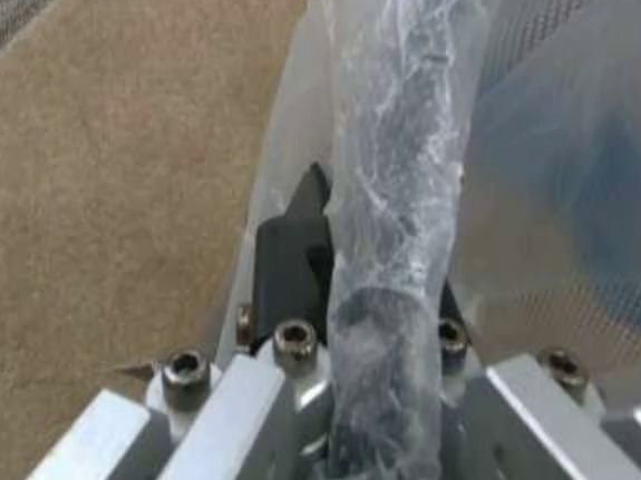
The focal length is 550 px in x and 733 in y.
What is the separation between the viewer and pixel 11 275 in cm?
33.6

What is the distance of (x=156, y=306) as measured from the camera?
1.151 feet

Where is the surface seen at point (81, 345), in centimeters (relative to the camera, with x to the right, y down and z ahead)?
(-14.8, 4.9, 32.9)

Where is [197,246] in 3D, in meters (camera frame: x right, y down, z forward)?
(-0.086, 0.003, 0.375)

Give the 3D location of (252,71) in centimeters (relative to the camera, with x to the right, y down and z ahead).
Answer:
(-5.8, -10.8, 45.4)

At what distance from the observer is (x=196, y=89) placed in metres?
0.432

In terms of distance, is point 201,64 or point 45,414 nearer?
point 45,414

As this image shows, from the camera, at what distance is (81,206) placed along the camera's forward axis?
36.7cm

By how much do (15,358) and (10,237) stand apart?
0.065 metres

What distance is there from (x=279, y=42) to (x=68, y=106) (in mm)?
182

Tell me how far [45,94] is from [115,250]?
12.0 cm

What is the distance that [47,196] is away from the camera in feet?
1.190

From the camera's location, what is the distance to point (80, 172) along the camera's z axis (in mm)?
377

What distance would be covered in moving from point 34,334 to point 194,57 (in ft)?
0.699

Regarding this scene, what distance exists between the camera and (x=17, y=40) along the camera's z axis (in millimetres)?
412

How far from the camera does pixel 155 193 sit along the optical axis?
385 millimetres

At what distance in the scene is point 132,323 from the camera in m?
0.342

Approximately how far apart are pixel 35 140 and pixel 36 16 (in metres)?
0.106

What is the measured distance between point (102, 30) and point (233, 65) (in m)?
0.111

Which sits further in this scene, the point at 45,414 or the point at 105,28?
the point at 105,28
